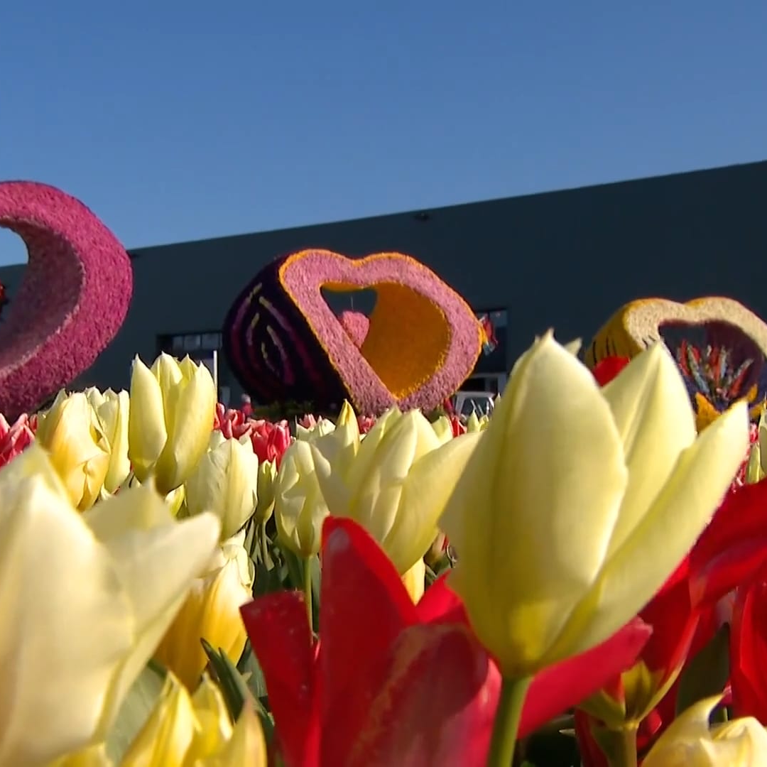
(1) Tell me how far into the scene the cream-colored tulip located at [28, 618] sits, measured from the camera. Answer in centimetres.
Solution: 25 centimetres
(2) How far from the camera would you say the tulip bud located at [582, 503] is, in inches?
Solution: 11 inches
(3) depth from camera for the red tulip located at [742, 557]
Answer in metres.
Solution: 0.34 metres
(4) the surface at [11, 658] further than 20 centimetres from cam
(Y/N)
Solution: Y
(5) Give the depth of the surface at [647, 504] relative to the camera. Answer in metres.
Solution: 0.29 metres
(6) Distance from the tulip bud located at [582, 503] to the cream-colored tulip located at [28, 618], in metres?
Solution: 0.10 metres
